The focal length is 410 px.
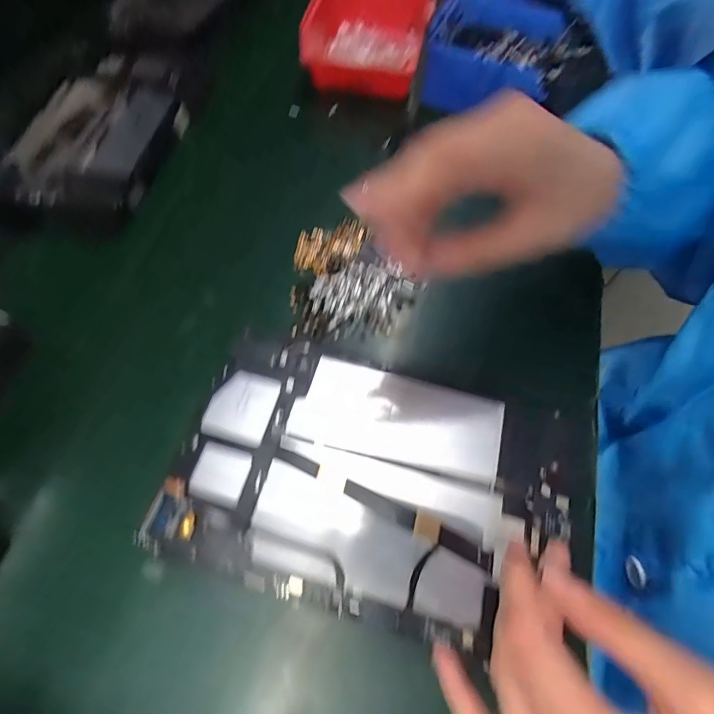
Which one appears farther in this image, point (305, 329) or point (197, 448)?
point (305, 329)

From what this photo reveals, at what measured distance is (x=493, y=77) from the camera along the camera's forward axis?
0.414 meters

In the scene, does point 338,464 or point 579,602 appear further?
point 338,464

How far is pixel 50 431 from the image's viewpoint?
29.1cm

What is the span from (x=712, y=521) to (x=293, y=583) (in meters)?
0.228

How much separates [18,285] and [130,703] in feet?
1.013

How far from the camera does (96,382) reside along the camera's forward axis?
1.019ft

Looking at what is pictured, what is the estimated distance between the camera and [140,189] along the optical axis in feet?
1.250

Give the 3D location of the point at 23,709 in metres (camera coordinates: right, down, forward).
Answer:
(-0.184, 0.195, 0.224)

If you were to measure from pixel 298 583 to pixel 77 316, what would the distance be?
0.261 m

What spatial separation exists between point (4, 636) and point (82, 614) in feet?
0.123

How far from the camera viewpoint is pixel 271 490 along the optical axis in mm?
244

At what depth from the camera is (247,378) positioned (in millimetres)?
282

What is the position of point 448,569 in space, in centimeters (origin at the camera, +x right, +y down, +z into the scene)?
(5.2, 12.2, 23.1)

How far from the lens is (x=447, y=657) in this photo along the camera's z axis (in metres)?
0.189

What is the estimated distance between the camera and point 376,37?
1.622 ft

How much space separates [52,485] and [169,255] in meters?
0.201

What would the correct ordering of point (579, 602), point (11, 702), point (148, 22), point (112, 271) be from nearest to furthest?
1. point (579, 602)
2. point (11, 702)
3. point (112, 271)
4. point (148, 22)

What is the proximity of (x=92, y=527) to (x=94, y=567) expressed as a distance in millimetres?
26

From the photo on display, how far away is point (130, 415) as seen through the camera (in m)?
0.314

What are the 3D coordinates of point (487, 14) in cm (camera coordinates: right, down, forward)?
(14.1, -36.9, 43.7)

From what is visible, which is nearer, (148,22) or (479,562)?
(479,562)

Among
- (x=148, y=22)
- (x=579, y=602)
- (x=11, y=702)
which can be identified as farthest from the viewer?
(x=148, y=22)
